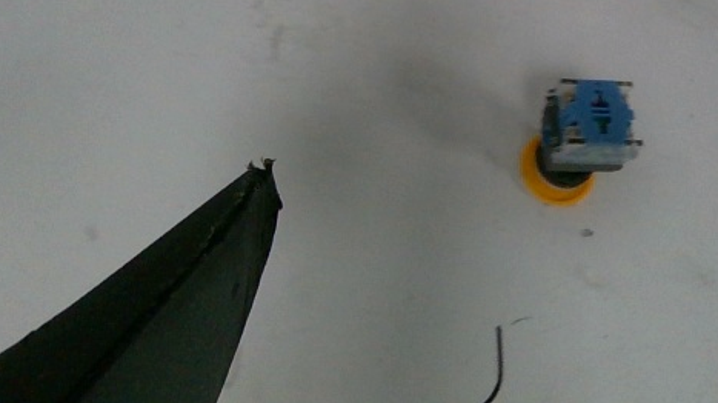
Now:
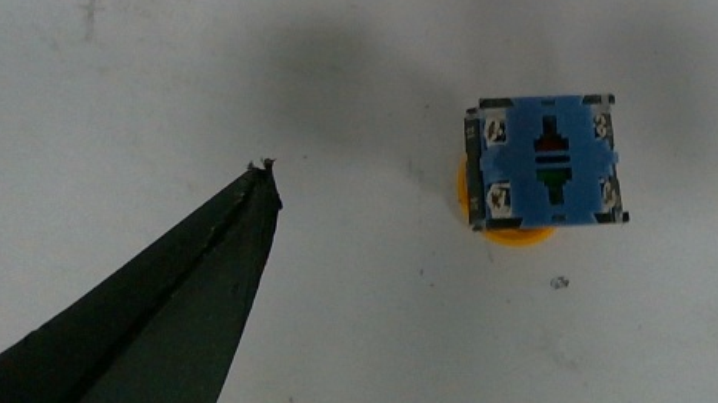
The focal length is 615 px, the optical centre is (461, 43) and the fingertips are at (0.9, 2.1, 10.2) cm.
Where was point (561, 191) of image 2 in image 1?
[606, 127]
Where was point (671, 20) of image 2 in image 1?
[654, 74]
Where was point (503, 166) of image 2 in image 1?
[575, 113]
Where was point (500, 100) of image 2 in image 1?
[569, 81]
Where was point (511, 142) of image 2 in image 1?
[578, 102]
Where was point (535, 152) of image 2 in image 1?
[591, 107]
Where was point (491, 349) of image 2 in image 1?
[542, 272]
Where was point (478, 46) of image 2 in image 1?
[531, 80]
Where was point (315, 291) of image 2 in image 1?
[425, 230]
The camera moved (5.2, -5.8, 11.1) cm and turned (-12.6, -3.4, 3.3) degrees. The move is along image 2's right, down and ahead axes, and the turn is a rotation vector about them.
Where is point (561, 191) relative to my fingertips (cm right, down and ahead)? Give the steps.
In image 1: (606, 127)
Lens distortion: small
Without the rotation = (606, 127) rotated by (12.6, 3.4, -3.3) degrees = (645, -18)
Shift in y = -18 - 191 = -209 px
Pixels from centre = -18 - 43 = -61 px
Depth = (focal length * move down - pixels from centre * move ahead) / shift = (615 * (-5.8) - (-61) * 11.1) / (-209) = (-3567 - (-677.1)) / (-209) = -2889.9 / (-209) = 13.8 cm
Right of the camera = (x - centre x) * depth / focal length = (561 - 461) * 13.8 / 615 = 2.2 cm
Down from the camera = (y - centre y) * depth / focal length = (191 - 43) * 13.8 / 615 = 3.3 cm
Offset = (right, down, depth) - fingertips = (2.2, 3.3, 13.8) - (0.9, 2.1, 10.2) = (1.3, 1.2, 3.6) cm
Would closing now pinch that exact spot? no
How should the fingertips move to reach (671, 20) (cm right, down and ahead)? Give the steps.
In image 1: (654, 74)
Lens distortion: small
Without the rotation = (654, 74) rotated by (12.6, 3.4, -3.3) degrees = (696, -76)
Shift in y = -76 - 20 = -96 px
Pixels from centre = -76 - 43 = -119 px
Depth = (focal length * move down - pixels from centre * move ahead) / shift = (615 * (-5.8) - (-119) * 11.1) / (-96) = (-3567 - (-1320.9)) / (-96) = -2246.1 / (-96) = 23.4 cm
Right of the camera = (x - centre x) * depth / focal length = (671 - 461) * 23.4 / 615 = 8.0 cm
Down from the camera = (y - centre y) * depth / focal length = (20 - 43) * 23.4 / 615 = -0.9 cm
Offset = (right, down, depth) - fingertips = (8.0, -0.9, 23.4) - (0.9, 2.1, 10.2) = (7.1, -3.0, 13.2) cm
Would closing now pinch that exact spot? no
